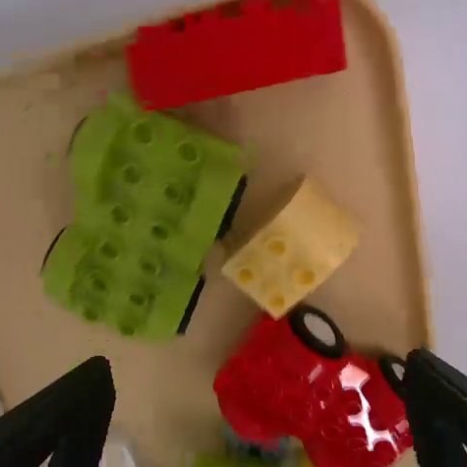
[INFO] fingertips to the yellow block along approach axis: 5.5 centimeters
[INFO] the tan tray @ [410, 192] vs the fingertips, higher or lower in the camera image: Higher
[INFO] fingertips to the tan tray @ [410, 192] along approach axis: 7.2 centimeters
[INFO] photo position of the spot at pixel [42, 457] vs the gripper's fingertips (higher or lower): Lower
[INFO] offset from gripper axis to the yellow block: Right by 1.3 centimeters / up by 0.6 centimeters
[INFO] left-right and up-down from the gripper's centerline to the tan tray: Right by 6.0 centimeters / up by 2.2 centimeters
